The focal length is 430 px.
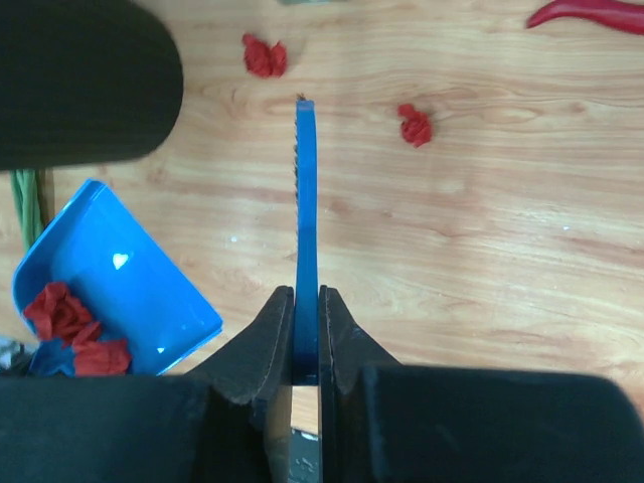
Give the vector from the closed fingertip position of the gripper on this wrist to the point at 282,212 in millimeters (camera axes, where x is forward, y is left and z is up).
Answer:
(317, 31, 48)

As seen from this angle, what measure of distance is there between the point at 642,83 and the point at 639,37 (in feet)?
0.114

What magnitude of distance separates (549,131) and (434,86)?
0.350 feet

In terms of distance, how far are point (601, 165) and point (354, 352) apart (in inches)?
14.63

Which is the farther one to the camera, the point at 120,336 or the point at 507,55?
the point at 507,55

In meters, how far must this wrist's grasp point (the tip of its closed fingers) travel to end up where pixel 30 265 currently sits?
0.230

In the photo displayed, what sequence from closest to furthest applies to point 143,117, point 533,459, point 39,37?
point 533,459
point 39,37
point 143,117

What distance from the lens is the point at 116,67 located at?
376 millimetres

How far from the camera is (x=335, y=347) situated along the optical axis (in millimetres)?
88

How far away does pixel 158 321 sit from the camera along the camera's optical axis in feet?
0.911

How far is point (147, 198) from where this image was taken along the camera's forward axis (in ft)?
1.710

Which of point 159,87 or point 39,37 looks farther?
point 159,87

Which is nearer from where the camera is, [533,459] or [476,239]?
[533,459]

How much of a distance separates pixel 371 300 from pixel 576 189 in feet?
0.687

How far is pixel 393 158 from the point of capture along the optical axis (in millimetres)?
420

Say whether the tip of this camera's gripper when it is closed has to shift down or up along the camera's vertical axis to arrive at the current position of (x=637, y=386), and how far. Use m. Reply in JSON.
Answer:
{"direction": "down", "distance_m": 0.109}

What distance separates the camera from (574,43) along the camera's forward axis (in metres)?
0.359

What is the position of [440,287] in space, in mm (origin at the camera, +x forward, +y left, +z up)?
(424, -114, -44)

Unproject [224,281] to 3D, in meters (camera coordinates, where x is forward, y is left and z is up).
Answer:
(0.503, 0.114, -0.047)

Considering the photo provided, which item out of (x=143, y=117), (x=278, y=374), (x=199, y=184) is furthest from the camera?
(x=199, y=184)

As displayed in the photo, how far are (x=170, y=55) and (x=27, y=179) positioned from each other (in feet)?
0.862

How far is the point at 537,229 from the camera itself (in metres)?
0.389

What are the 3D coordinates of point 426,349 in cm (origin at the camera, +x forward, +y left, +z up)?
(43.8, -10.4, -10.9)

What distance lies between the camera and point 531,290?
0.398 meters

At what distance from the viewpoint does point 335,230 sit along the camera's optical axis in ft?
1.477

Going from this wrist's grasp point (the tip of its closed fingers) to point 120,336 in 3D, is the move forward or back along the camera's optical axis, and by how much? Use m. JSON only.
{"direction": "forward", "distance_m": 0.141}

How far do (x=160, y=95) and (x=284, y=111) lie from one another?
13.2 cm
